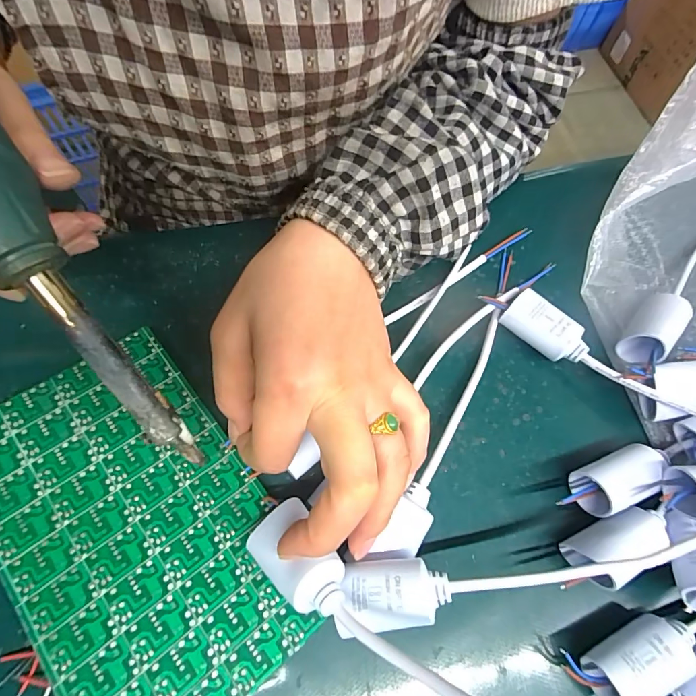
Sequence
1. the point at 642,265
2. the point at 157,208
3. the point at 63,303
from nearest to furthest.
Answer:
the point at 63,303, the point at 642,265, the point at 157,208

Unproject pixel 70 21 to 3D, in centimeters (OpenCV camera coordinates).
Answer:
(-11.4, -13.3, 17.2)

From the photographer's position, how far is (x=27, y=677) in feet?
0.607

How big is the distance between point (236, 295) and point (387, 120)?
0.383 ft

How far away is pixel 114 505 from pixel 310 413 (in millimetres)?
117

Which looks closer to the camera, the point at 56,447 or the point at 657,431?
the point at 56,447

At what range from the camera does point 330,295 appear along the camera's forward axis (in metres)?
0.182

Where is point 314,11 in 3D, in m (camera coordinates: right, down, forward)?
(-0.014, -0.138, 0.171)

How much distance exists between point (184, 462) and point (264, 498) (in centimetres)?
4.7

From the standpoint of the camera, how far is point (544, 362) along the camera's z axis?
0.257 metres

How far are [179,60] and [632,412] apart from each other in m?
0.304

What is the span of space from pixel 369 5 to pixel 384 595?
24.7cm

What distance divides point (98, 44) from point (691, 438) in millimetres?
347

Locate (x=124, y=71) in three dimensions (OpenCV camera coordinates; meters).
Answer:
(-0.098, -0.122, 0.184)

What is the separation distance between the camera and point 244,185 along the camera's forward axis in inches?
9.49

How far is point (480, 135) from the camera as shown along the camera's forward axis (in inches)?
9.03

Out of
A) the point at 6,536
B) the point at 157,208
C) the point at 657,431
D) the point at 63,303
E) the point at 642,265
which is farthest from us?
the point at 157,208

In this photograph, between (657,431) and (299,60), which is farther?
(657,431)

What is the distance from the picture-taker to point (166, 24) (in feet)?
0.565

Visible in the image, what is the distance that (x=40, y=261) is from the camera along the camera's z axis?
0.515 feet

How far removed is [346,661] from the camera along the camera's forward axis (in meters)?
0.193

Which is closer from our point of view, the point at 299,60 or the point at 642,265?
the point at 299,60

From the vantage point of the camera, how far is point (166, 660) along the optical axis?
0.176m
